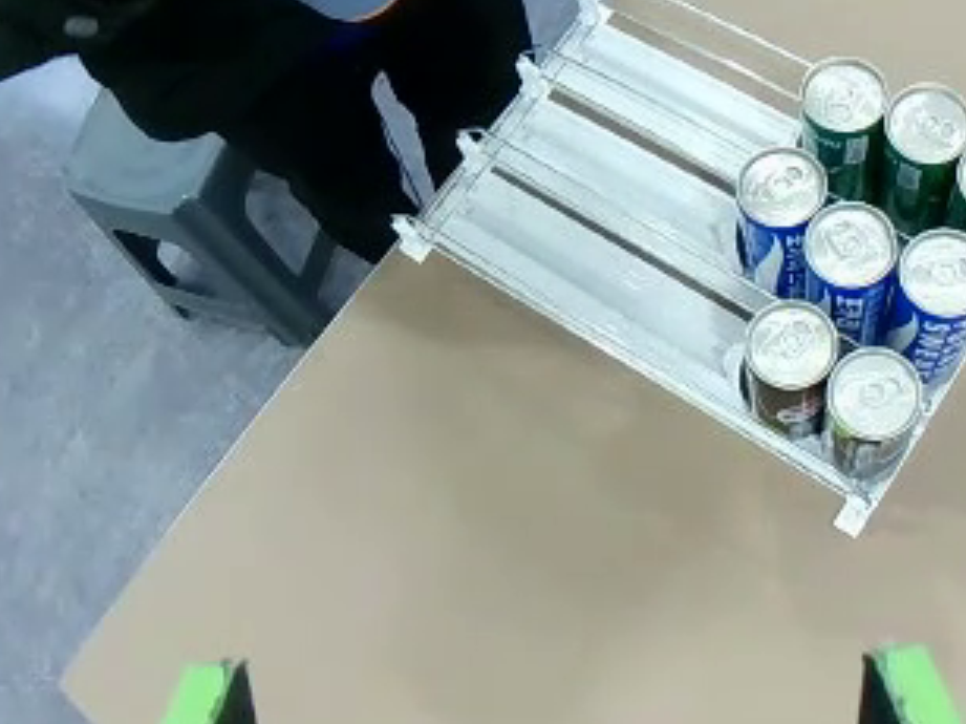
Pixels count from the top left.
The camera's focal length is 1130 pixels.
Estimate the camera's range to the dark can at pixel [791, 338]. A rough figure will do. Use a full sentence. The dark can at pixel [791, 338] lies at roughly 24 inches from the camera.
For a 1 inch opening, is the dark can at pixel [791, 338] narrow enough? no
